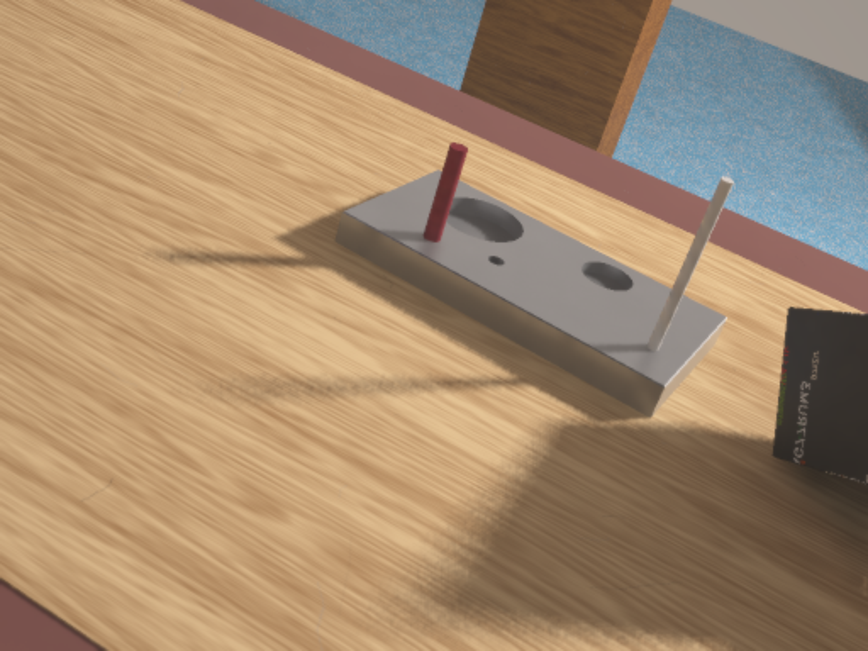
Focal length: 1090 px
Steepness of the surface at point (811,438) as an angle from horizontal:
90 deg
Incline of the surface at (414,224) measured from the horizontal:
1 deg
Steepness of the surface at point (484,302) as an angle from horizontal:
90 deg
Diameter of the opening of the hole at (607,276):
2 cm
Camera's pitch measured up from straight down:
59 deg
